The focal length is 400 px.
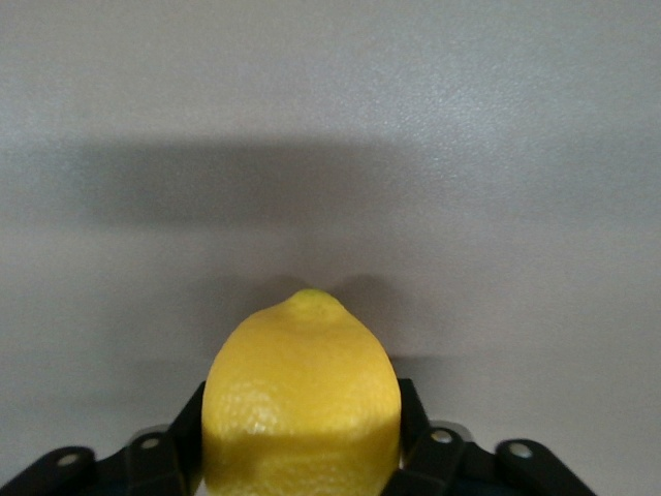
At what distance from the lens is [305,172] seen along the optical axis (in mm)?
145

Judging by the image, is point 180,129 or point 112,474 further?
point 180,129

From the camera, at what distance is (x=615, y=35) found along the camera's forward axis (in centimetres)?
13.2

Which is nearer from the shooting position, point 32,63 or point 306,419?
point 306,419

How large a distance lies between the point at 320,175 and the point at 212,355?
3.40 inches

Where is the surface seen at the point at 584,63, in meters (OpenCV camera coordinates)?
(0.085, -0.063, 0.134)

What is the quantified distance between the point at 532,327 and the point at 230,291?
12.0 centimetres

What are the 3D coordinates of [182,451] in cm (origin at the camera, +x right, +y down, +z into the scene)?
(-4.4, 5.9, 11.6)

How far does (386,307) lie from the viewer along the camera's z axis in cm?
15.8

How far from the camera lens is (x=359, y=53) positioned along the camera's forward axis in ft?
0.44

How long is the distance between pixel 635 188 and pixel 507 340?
0.239ft

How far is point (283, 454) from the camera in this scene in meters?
0.11

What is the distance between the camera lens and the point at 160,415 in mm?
172

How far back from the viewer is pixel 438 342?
161 millimetres

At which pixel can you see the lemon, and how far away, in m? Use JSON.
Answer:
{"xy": [303, 403], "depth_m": 0.113}

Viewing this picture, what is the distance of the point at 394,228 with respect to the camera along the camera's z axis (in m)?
0.15

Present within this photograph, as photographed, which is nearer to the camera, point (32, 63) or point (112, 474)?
point (112, 474)

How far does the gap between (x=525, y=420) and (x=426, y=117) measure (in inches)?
5.20
